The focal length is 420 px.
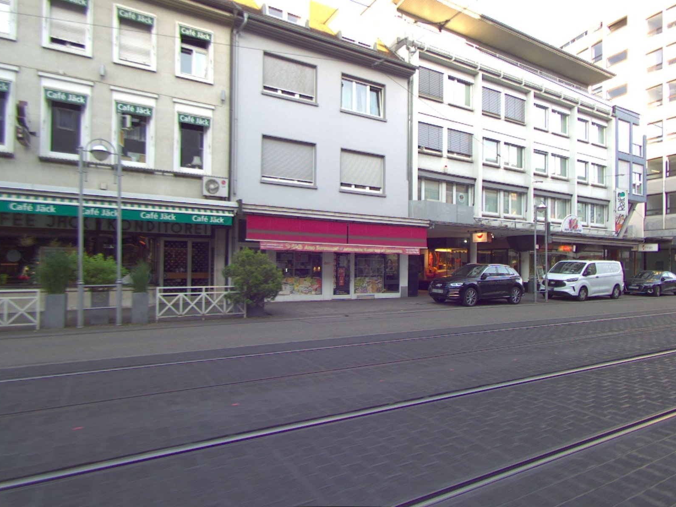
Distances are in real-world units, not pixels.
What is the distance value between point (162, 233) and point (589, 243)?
87.5 ft

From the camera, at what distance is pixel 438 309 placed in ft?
46.8

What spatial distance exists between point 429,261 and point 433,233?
367cm

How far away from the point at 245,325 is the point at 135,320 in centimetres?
296

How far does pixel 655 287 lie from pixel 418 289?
1397cm

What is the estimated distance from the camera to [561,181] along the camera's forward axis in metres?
27.2

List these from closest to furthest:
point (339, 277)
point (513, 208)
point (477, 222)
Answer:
point (339, 277), point (477, 222), point (513, 208)

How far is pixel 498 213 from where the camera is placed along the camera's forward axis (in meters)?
24.1

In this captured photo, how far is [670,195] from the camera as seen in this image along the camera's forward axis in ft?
135

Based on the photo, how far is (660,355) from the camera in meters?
6.51

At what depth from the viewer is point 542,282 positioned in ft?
68.5

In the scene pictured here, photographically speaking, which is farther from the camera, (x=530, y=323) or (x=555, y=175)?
(x=555, y=175)

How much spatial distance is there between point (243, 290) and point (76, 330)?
4229mm

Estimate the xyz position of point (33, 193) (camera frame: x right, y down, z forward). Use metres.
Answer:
(-8.41, -1.58, 11.58)

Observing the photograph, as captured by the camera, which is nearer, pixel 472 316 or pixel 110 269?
pixel 110 269

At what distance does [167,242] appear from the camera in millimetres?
18205

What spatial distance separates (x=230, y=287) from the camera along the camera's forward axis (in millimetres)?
13630

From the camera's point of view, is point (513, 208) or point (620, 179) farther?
point (620, 179)

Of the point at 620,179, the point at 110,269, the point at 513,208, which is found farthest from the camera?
the point at 620,179

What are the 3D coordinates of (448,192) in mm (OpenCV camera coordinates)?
(5907, -3128, 22285)

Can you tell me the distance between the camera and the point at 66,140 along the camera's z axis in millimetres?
17753

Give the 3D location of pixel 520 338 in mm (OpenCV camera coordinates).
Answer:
(3487, 1559, 7919)

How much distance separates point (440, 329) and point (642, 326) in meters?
4.87
